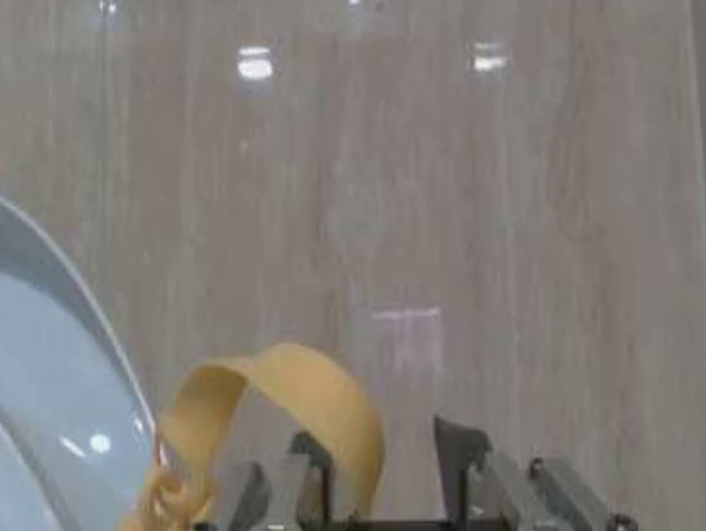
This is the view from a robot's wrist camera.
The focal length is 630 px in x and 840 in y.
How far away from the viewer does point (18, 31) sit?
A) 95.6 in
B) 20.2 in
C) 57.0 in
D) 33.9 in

B

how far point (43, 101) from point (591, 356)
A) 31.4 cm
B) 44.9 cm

B

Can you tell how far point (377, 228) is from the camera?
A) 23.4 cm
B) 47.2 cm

B

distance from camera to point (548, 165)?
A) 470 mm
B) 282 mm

A

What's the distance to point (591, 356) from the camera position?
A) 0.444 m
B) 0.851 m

A

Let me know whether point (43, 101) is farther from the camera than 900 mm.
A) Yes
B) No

B

